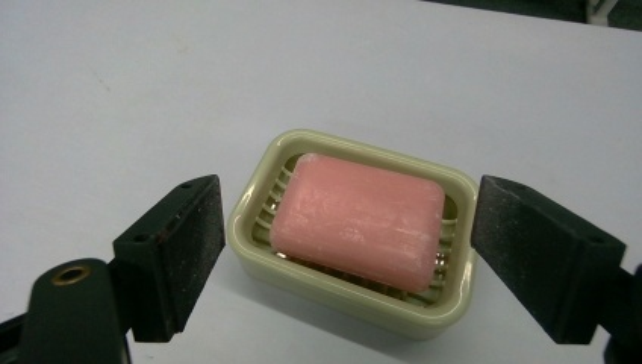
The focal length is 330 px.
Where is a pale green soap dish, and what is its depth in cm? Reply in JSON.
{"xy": [414, 314], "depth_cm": 14.2}
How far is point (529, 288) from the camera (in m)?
0.076
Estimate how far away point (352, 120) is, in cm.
23.9
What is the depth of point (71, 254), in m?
0.199
